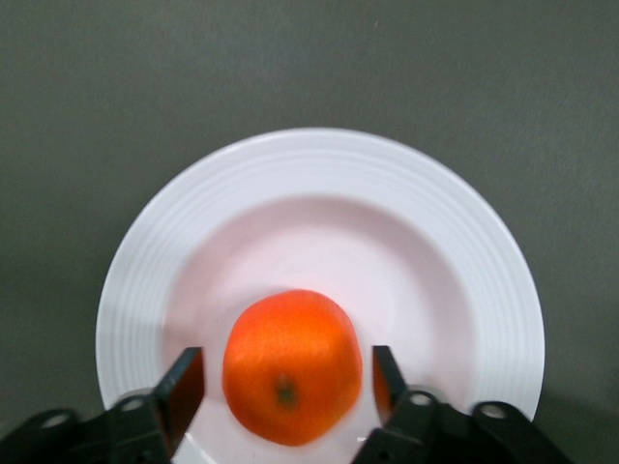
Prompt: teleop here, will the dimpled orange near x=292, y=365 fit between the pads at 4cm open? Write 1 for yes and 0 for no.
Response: 0

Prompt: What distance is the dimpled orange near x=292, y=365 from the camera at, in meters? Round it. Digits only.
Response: 0.15

